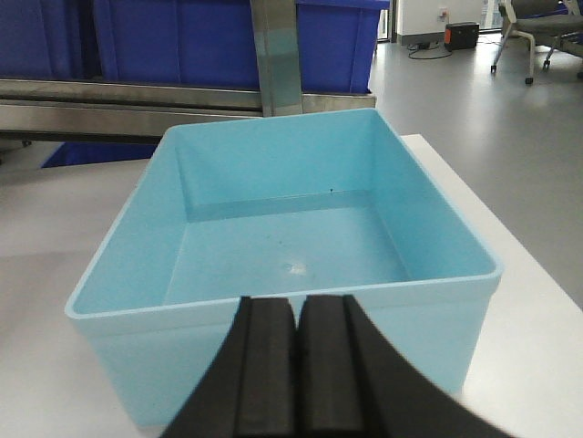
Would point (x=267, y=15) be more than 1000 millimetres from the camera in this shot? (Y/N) N
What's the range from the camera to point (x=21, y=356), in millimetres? 354
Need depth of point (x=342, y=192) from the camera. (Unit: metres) 0.538
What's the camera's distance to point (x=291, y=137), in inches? 19.9
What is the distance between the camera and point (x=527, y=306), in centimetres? 36.0
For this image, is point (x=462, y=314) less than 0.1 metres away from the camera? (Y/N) N
